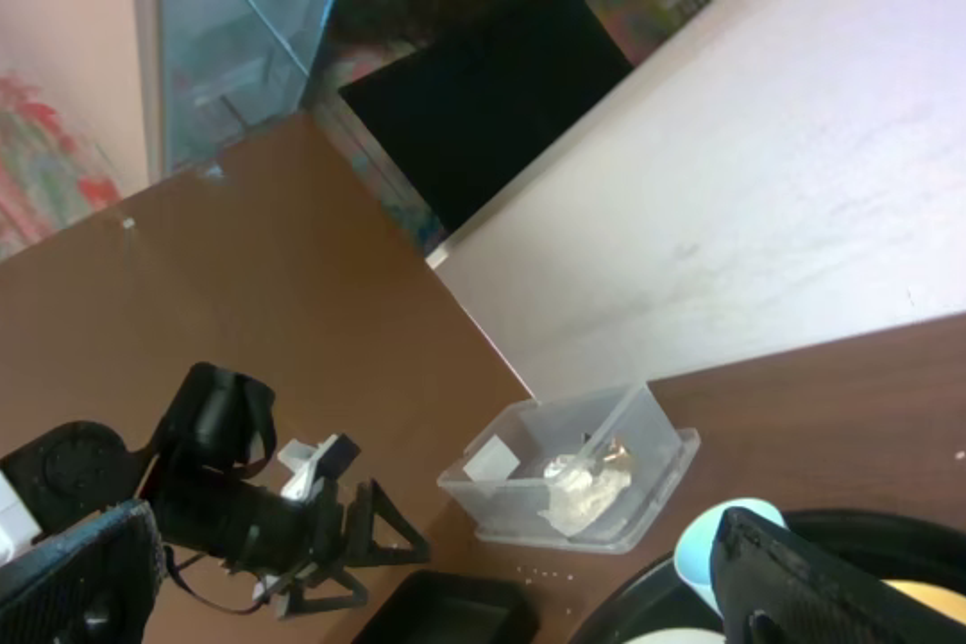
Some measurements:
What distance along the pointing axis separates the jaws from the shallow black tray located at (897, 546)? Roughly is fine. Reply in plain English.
Looking down the gripper's axis, the fingertips are behind the shallow black tray located at (897, 546) by 22 centimeters.
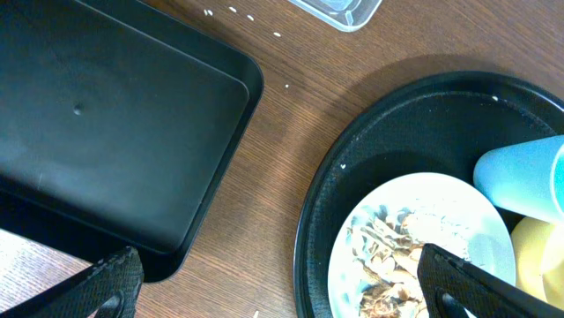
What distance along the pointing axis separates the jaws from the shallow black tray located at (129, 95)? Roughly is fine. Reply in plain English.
Looking down the gripper's axis, the fingertips are behind the shallow black tray located at (129, 95) by 17 centimeters.
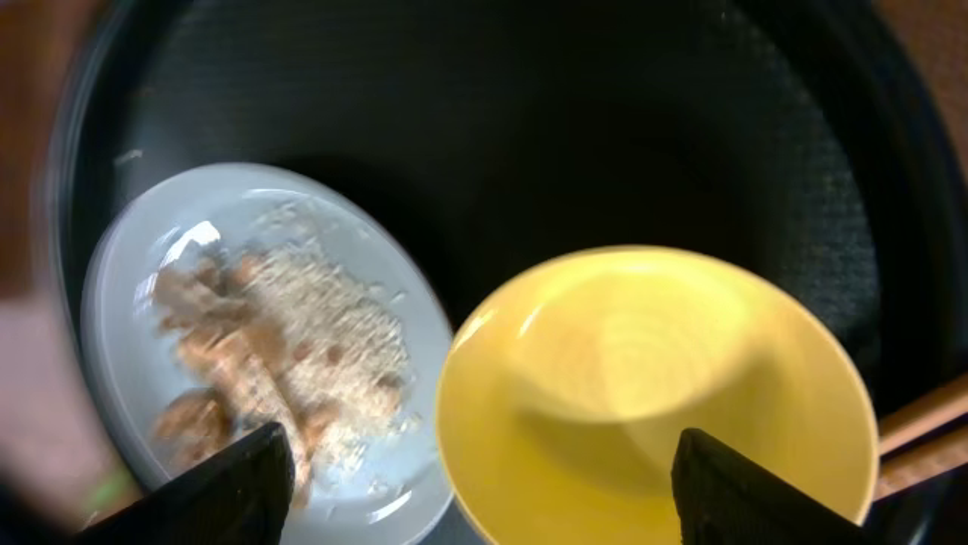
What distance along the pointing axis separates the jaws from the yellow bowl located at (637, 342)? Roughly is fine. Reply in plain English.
Looking down the gripper's axis, the fingertips are behind the yellow bowl located at (637, 342) by 8 centimeters.
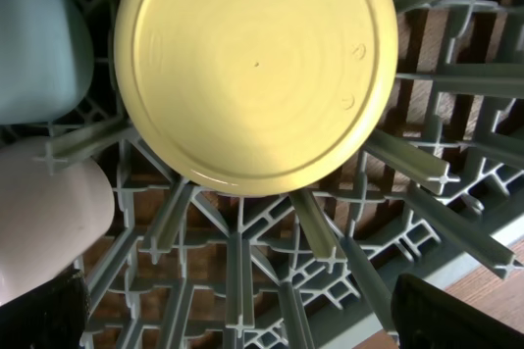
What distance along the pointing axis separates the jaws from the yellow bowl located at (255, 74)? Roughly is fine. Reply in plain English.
Looking down the gripper's axis, the fingertips are behind the yellow bowl located at (255, 74) by 4 centimeters.
